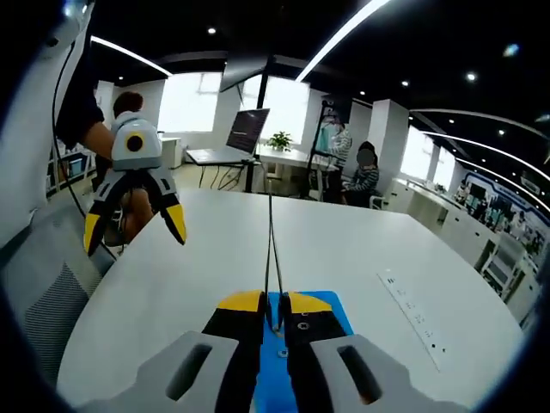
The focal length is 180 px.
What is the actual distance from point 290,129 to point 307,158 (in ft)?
6.721

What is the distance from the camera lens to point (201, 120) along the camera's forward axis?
3.792 m

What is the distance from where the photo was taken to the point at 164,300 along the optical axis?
0.704 feet

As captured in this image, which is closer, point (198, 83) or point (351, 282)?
point (351, 282)

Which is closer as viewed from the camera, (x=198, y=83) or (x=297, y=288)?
(x=297, y=288)

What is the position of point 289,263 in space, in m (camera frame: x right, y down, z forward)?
(0.027, 0.111, 0.364)

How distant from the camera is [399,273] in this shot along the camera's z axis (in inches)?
14.35

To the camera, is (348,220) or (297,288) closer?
(297,288)

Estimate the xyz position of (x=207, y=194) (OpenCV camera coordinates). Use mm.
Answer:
(-255, -59, 639)

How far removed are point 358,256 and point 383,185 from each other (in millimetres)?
1983

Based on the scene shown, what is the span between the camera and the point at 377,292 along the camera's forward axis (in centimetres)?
30.1

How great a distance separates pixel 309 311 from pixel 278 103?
441.1 cm

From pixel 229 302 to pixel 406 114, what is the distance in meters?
4.757

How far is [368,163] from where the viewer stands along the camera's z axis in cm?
189.0

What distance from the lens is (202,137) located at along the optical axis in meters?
3.942

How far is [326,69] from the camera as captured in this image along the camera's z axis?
9.388 feet

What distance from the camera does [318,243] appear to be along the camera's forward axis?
1.483 ft

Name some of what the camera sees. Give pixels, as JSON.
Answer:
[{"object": "tweezers", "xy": [271, 222]}]
